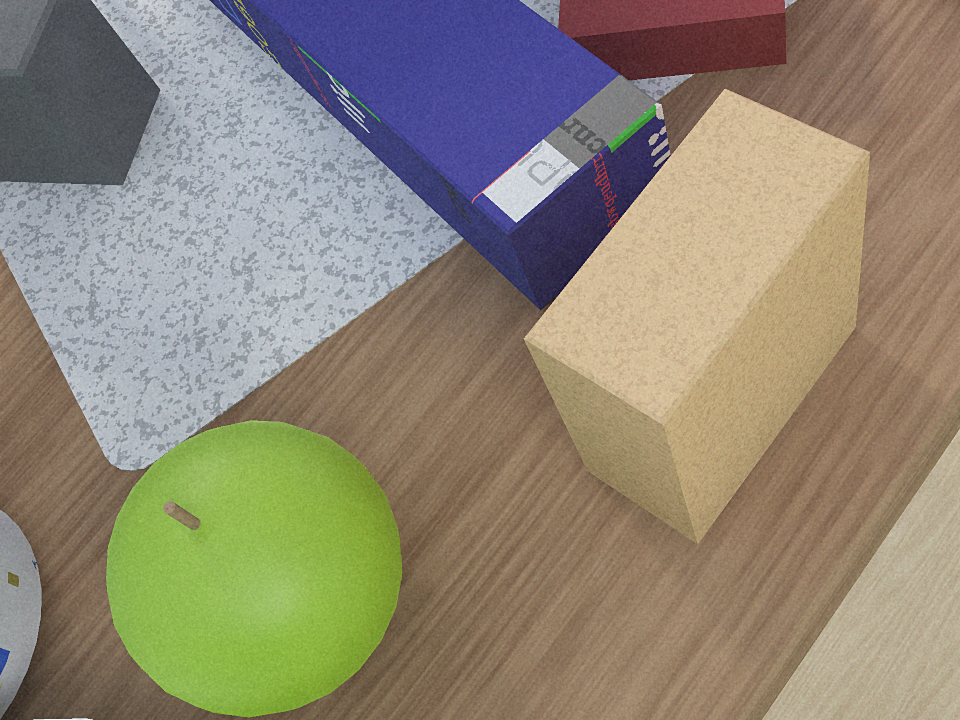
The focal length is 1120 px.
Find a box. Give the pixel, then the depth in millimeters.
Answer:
[709,310], 197 millimeters

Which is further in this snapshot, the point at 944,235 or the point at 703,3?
the point at 703,3

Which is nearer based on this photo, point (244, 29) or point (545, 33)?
point (545, 33)

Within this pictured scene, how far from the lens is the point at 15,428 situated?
0.314 meters

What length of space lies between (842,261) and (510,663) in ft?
0.369

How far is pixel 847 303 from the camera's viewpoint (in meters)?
0.246

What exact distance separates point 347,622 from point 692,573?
7.8cm

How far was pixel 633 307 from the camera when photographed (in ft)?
0.659

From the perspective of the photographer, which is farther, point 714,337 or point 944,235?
point 944,235

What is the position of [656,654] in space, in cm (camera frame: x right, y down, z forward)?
(3.8, 6.4, 24.3)

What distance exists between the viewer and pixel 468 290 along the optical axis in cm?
29.6

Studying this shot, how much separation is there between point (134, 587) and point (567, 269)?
0.420 ft

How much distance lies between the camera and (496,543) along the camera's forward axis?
10.36 inches

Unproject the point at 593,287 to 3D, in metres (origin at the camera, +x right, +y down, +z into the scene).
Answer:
(0.021, -0.013, 0.205)

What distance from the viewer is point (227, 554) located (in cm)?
21.5

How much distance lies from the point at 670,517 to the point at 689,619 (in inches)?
0.88

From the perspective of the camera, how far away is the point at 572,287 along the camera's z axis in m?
0.206

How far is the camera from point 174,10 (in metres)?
0.374
